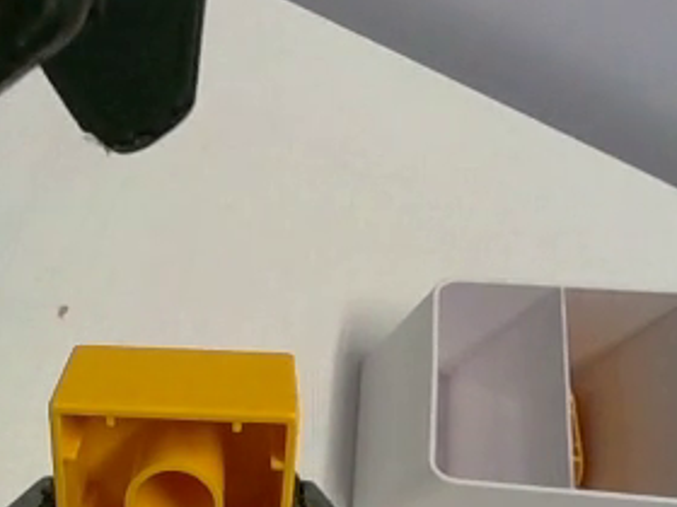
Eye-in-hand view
What's the distance from my viewpoint to the point at (187, 240)? A rough figure will do. Answer in a sentence. -> Its depth is about 45 centimeters.
What's the distance from my viewpoint to the point at (620, 358)? A rough figure will do. Answer in a sentence. -> Its depth is about 44 centimeters.
What's the distance from my viewpoint to the point at (337, 476)? A rough figure will do. Answer in a sentence. -> Its depth is about 44 centimeters.
What's the distance from my viewpoint to the point at (334, 315)? A rough figure will do. Answer in a sentence. -> Its depth is about 47 centimeters.
What's the distance from my viewpoint to the point at (639, 481)? A rough figure will do. Answer in a sentence. -> Its depth is about 40 centimeters.
What's the distance from my viewpoint to the point at (330, 404)? A rough figure will do. Answer in a sentence. -> Its depth is about 44 centimeters.
What is the distance between the camera and the point at (51, 269)? A rough figure will do. Tell me briefly. -> Close to 41 centimeters.
